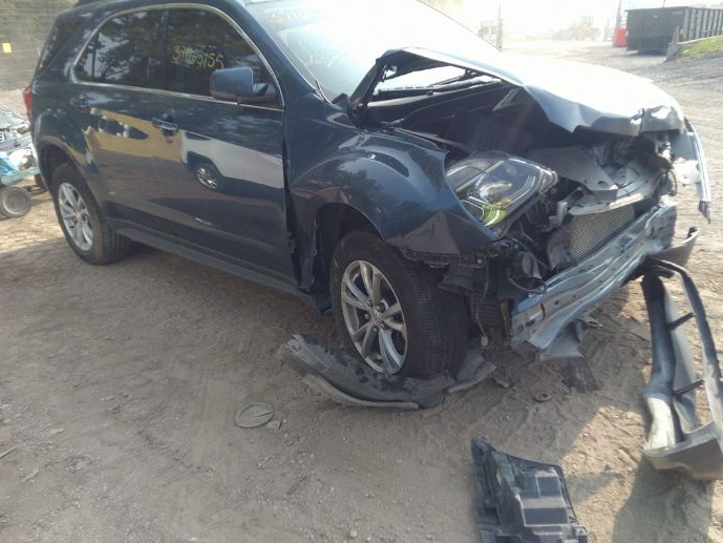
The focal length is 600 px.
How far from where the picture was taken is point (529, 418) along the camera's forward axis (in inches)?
117

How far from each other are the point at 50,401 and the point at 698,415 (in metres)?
3.46

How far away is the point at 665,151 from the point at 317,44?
7.12ft

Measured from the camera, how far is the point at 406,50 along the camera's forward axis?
2.90 meters

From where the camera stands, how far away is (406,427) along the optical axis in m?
3.01

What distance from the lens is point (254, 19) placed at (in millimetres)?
3431

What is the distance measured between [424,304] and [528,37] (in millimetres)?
65504

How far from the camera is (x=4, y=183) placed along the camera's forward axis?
23.2 ft

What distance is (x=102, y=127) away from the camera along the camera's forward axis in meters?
4.51

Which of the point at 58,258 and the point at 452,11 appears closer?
the point at 58,258

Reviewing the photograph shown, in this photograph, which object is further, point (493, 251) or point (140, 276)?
point (140, 276)

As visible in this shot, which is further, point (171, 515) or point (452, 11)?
point (452, 11)

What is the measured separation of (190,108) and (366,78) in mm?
1283

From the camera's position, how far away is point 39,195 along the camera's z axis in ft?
26.7

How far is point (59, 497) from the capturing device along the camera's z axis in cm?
281

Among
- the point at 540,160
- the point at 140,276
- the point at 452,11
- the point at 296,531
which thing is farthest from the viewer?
the point at 452,11

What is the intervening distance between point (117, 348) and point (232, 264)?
975 millimetres

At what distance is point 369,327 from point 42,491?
172 cm

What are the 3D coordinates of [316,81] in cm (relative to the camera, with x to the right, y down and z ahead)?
(-24, -103, 325)

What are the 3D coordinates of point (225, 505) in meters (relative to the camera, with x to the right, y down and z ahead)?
(-0.59, 1.02, 2.66)

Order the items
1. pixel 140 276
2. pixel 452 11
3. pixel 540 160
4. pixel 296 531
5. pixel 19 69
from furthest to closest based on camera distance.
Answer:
pixel 452 11 > pixel 19 69 > pixel 140 276 > pixel 540 160 > pixel 296 531

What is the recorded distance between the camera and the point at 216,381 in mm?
3567

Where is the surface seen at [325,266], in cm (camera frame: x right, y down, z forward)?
(-20, -3, 340)
